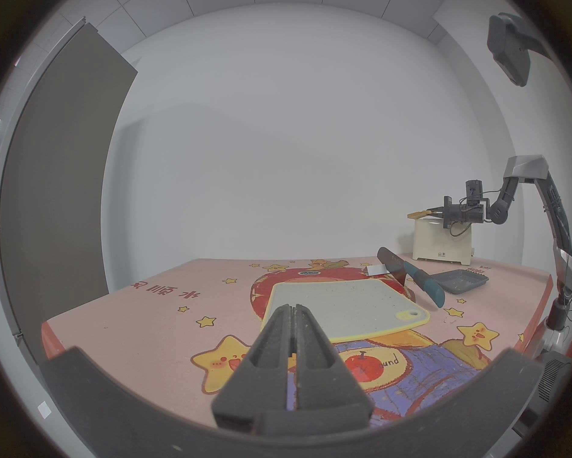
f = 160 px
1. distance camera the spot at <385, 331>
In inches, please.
6.4 inches, roughly.
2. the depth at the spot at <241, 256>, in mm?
619 millimetres, roughly.
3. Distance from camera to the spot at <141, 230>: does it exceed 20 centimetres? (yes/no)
Yes
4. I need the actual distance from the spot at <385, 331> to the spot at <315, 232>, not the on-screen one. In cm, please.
The distance is about 47.1 centimetres.
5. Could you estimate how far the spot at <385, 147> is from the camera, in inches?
Close to 24.0 inches.
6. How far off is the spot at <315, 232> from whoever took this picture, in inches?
Its depth is about 24.3 inches.
